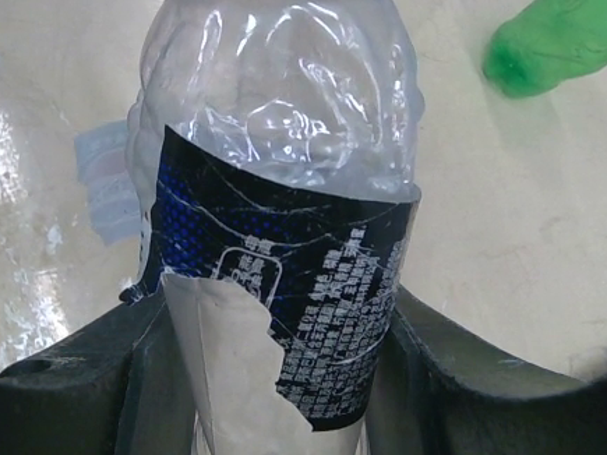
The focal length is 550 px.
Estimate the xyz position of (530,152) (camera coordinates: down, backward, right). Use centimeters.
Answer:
(-6.2, -45.8, 18.9)

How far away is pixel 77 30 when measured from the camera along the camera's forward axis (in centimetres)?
38.5

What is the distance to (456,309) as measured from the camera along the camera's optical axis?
43.1 cm

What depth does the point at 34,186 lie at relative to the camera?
370 millimetres

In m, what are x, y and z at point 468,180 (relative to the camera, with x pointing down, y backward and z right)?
(-0.038, -0.443, 0.132)

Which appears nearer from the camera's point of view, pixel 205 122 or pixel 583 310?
pixel 205 122

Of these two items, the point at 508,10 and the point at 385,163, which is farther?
the point at 508,10

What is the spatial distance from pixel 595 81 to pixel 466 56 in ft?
0.406

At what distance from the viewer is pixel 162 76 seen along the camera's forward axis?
7.7 centimetres

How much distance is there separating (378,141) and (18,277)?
353mm

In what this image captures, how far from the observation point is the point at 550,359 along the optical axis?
445mm

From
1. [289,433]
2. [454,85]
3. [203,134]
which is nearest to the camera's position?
[203,134]

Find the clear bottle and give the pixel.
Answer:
[275,203]

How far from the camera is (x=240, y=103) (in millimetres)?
74

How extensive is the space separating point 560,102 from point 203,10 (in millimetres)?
465

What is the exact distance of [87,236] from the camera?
37.5 cm

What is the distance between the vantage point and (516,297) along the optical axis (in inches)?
17.46
